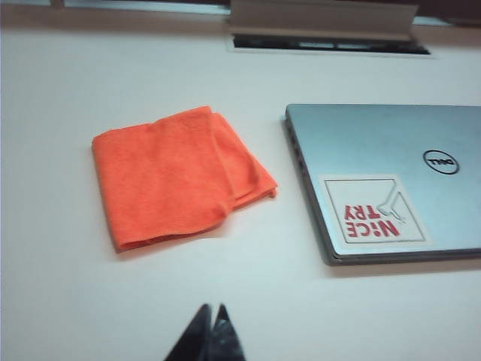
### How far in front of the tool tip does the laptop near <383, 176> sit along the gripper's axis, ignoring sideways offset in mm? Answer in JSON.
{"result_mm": 263}

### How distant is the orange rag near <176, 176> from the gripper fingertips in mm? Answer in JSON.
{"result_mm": 268}

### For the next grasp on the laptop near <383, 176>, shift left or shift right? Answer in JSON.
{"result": "right"}

